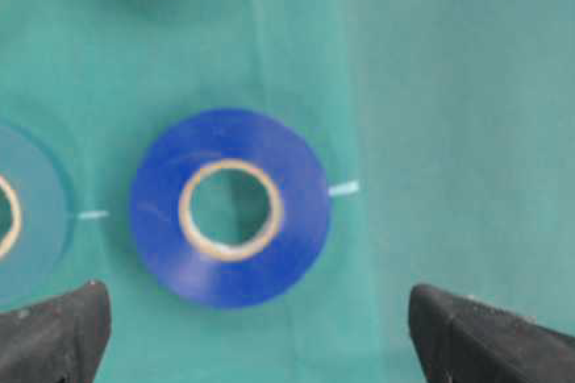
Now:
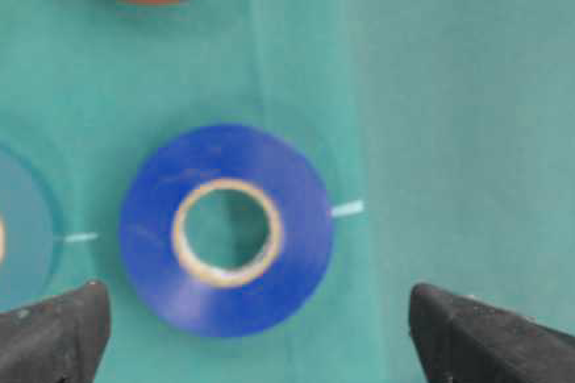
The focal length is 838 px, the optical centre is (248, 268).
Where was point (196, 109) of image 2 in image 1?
[201, 94]
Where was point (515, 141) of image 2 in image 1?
[501, 125]
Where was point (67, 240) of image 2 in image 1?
[80, 217]
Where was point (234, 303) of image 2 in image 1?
[237, 276]
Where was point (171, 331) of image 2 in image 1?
[177, 303]
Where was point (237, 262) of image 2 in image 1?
[239, 238]
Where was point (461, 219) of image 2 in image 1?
[450, 198]
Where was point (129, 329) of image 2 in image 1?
[137, 302]
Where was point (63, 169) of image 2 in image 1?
[76, 150]
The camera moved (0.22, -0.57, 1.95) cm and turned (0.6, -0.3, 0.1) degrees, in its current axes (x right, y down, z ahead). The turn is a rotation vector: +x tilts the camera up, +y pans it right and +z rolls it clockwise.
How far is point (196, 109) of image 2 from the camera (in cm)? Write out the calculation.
Match in image 1: (201, 94)
Lens distortion: small
Without the rotation = (201, 94) rotated by (-0.6, 0.3, -0.1) degrees = (205, 103)
Parallax in x = 205 − 196 = 9 px, too small to triangulate
Depth by eye ≈ 30.9 cm
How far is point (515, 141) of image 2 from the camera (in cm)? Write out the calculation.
Match in image 1: (501, 125)
Lens distortion: small
Without the rotation = (501, 125) rotated by (-0.6, 0.3, -0.1) degrees = (505, 133)
Parallax in x = 505 − 515 = -10 px
Pixels from centre = 505 − 248 = 257 px
Depth = (focal length × move right − pixels from centre × move ahead) ÷ parallax = (838 × 0.22 − 257 × 1.95) ÷ (-10) = (184.36 − 501.15) ÷ (-10) = -316.79 ÷ (-10) = 31.7 cm
